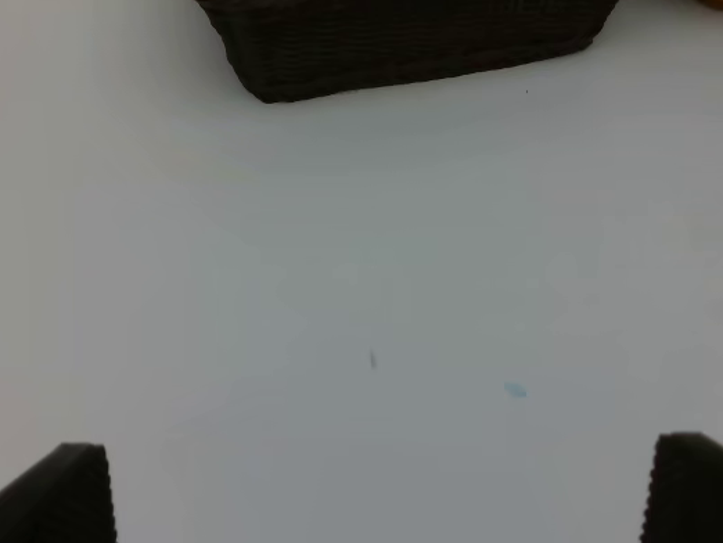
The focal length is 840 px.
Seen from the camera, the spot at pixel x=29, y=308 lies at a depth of 450 mm.
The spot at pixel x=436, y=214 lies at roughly 492 mm from the camera.
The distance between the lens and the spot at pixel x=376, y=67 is 529 mm.
